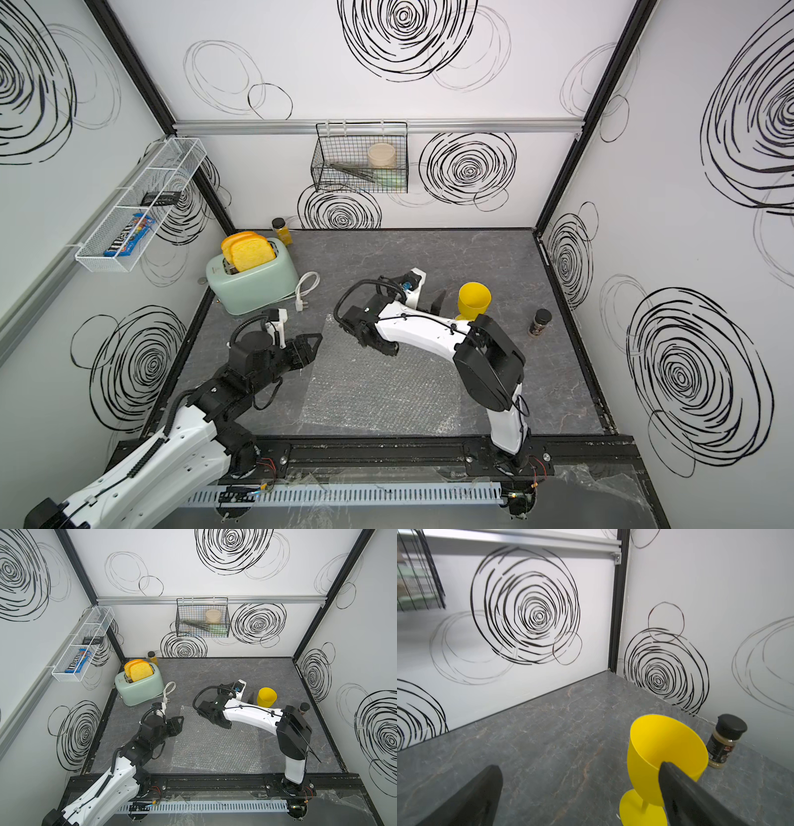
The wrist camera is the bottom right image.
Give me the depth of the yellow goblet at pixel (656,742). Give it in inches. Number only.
9.7
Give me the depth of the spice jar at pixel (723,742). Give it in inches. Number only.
13.3
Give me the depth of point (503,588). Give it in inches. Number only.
16.4
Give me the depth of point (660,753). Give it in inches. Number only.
9.8
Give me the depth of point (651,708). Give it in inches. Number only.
20.9
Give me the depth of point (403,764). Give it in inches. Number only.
13.1
